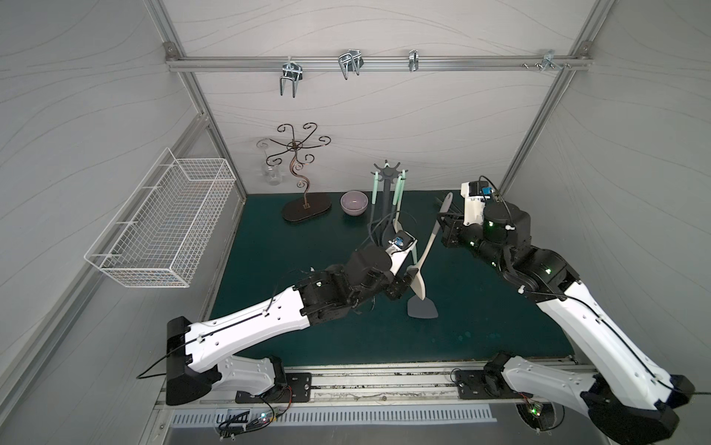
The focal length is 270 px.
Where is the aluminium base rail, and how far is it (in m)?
(353, 384), 0.761 m
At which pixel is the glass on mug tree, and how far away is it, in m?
(271, 171), 1.014 m
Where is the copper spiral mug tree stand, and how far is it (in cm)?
(304, 210), 114.8 cm
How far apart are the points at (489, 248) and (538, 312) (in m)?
0.127
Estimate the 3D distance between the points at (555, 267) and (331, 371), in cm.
64.1
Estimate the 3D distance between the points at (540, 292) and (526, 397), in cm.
49.9
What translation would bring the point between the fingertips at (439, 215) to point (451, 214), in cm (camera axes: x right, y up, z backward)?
0.7, 0.0, 7.0
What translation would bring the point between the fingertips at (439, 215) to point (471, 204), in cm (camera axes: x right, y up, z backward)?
3.7, 2.2, 10.2
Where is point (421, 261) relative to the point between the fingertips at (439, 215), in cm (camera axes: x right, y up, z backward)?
-3.3, -12.1, -5.6
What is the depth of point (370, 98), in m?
0.918
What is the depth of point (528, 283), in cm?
43.2
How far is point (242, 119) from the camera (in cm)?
99.5
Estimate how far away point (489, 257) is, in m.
0.501
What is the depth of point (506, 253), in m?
0.455
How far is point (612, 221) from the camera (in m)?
0.729
